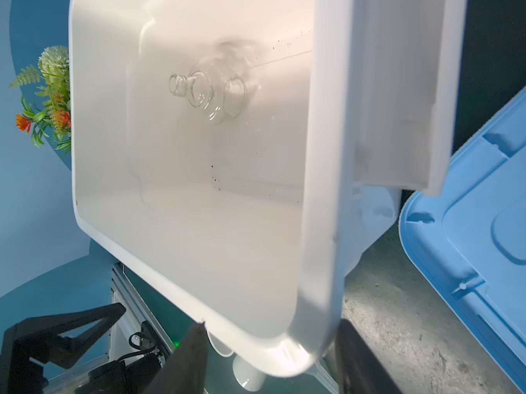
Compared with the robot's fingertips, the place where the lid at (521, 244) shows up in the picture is higher.
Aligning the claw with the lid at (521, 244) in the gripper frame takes 6.8 inches to the right and 0.9 inches down.
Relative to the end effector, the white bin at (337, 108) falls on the right.
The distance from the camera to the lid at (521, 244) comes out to 6.8 inches.
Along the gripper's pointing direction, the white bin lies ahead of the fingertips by 0.8 inches.
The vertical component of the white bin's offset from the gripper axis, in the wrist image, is 2.8 inches up.
